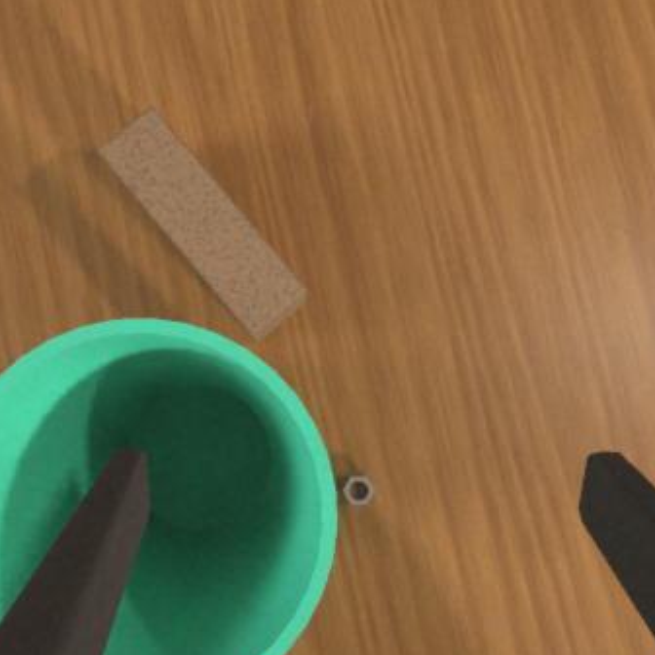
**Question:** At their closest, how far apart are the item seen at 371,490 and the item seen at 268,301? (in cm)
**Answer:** 5.6

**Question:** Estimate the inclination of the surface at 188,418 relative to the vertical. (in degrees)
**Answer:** 90

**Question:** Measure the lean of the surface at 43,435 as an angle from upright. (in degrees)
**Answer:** 6

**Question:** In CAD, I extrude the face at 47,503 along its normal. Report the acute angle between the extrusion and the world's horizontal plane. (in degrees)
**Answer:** 6

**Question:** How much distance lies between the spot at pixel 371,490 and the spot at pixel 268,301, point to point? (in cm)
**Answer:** 8.0

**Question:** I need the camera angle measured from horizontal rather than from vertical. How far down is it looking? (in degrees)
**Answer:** 85

